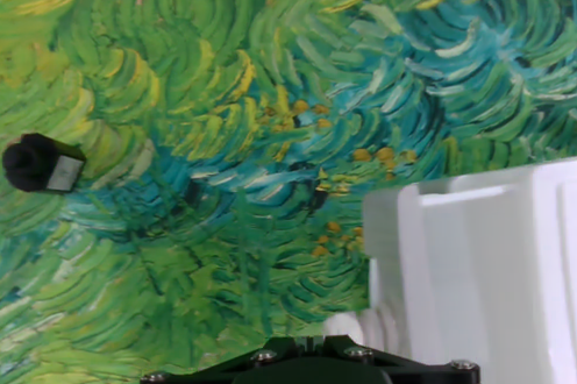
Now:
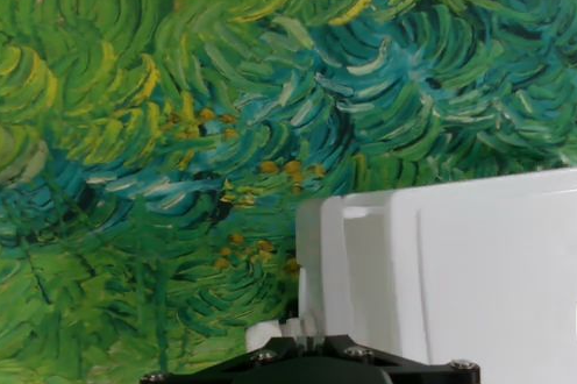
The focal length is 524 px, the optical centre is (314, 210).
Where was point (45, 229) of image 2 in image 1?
[155, 224]
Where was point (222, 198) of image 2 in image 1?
[318, 187]
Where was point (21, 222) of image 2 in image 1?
[131, 218]
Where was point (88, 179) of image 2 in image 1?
[192, 175]
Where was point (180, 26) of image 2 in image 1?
[273, 20]
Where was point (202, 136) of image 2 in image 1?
[297, 127]
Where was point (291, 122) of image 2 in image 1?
[382, 109]
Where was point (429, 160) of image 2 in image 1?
[522, 139]
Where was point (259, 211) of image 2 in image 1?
[353, 198]
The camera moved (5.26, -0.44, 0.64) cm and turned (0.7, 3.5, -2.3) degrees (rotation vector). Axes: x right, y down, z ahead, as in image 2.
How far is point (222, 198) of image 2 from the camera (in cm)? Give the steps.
Match in image 1: (318, 187)
Lens distortion: small
Corrected for the turn = (318, 187) rotated by (-0.7, -3.5, 2.3) degrees = (287, 193)
Parallax in x = 287 - 222 = 65 px
Pixels from centre = 287 - 314 = -27 px
Depth = (focal length · move right - pixels from centre · move ahead) / parallax = (524 · 5.26 - (-27) · 0.64) / 65 = (2756.24 - (-17.28)) / 65 = 2773.52 / 65 = 42.7 cm
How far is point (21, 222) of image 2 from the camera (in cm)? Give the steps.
Match in image 1: (131, 218)
Lens distortion: small
Corrected for the turn = (131, 218) rotated by (-0.7, -3.5, 2.3) degrees = (94, 216)
Parallax in x = 94 - 21 = 73 px
Pixels from centre = 94 - 314 = -220 px
Depth = (focal length · move right - pixels from centre · move ahead) / parallax = (524 · 5.26 - (-220) · 0.64) / 73 = (2756.24 - (-140.8)) / 73 = 2897.04 / 73 = 39.7 cm
